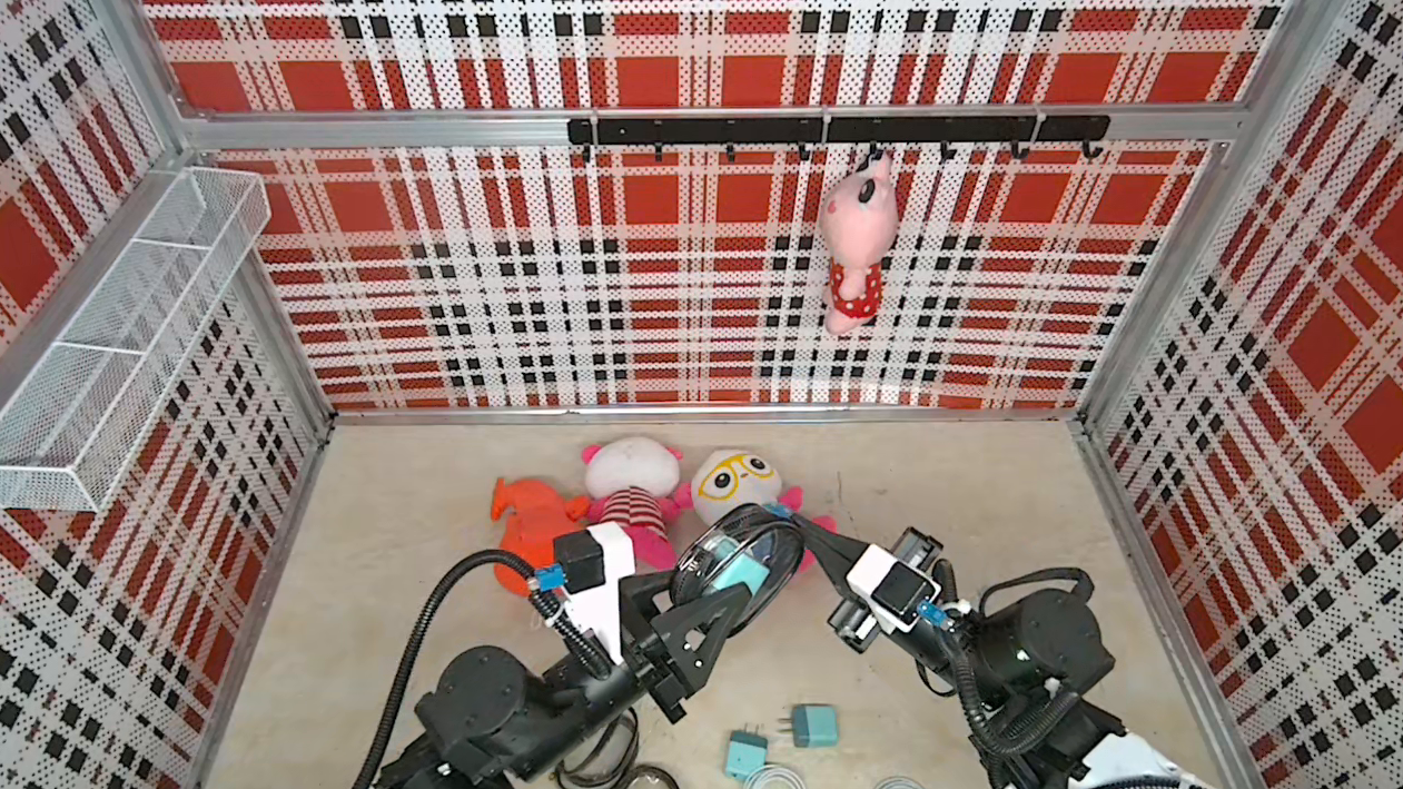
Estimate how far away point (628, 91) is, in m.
0.900
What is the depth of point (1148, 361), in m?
1.141
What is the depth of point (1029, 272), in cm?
109.9
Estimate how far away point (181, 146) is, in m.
0.909
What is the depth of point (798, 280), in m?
1.119
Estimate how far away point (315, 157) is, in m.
0.956
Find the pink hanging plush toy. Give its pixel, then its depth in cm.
(860, 206), 91.4 cm
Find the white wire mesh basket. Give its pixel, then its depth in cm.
(150, 303), 81.3 cm
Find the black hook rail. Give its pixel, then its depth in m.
(710, 129), 0.903 m
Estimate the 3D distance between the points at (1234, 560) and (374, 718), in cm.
97.8
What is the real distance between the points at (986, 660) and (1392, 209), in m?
0.620
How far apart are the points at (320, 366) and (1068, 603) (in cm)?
106.0
